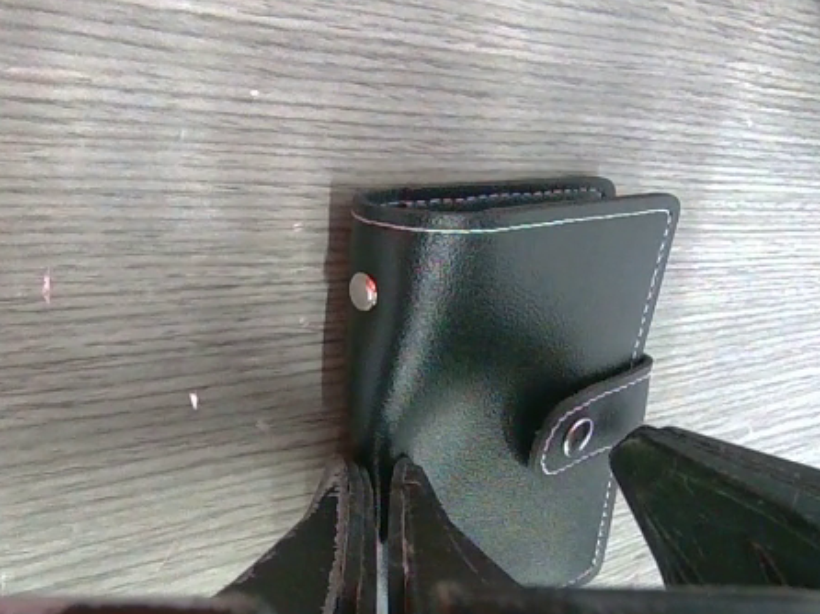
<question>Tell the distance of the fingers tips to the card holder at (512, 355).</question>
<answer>1.5 inches</answer>
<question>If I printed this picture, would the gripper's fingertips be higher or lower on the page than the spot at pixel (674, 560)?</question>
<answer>higher</answer>
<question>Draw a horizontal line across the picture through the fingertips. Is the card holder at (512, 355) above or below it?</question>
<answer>above</answer>
